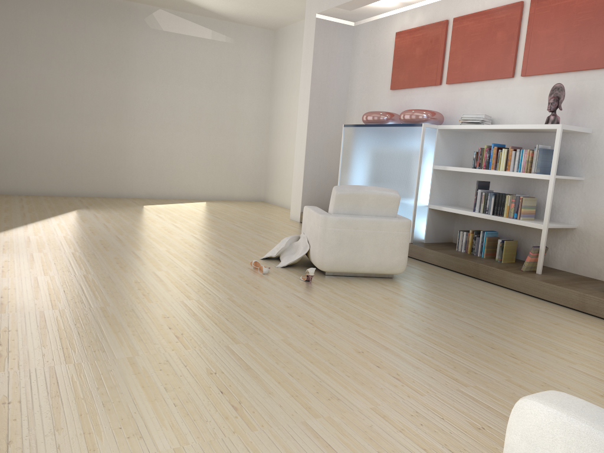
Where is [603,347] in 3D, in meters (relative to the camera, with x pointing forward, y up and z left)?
(3.48, -0.80, -2.00)

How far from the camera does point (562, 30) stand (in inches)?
204

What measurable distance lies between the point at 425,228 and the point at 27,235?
4501mm

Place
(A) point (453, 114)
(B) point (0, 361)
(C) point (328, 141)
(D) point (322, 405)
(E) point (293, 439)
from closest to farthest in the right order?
1. (E) point (293, 439)
2. (D) point (322, 405)
3. (B) point (0, 361)
4. (A) point (453, 114)
5. (C) point (328, 141)

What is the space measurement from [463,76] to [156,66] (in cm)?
604

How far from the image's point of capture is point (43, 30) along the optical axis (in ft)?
29.2

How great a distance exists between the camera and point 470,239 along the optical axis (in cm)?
574

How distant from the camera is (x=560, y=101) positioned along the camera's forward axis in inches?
196

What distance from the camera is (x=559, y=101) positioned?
4973 millimetres

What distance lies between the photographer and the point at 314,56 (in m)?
8.11

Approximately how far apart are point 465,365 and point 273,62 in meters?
9.16

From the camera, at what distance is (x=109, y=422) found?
6.83 feet

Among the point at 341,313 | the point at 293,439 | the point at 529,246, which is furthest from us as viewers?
the point at 529,246

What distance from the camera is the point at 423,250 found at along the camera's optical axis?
5.93 m

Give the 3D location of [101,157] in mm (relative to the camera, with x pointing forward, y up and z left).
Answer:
(9677, 1282, 3716)

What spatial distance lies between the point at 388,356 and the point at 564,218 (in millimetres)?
3147

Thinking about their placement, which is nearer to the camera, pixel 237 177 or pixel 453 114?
pixel 453 114

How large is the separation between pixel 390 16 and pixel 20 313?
638cm

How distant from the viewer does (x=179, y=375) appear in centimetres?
255

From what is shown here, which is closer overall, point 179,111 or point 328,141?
point 328,141

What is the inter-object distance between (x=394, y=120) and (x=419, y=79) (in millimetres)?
633

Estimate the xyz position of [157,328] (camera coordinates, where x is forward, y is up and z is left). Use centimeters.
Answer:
(317, -62, 87)

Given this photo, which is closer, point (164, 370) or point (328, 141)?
point (164, 370)
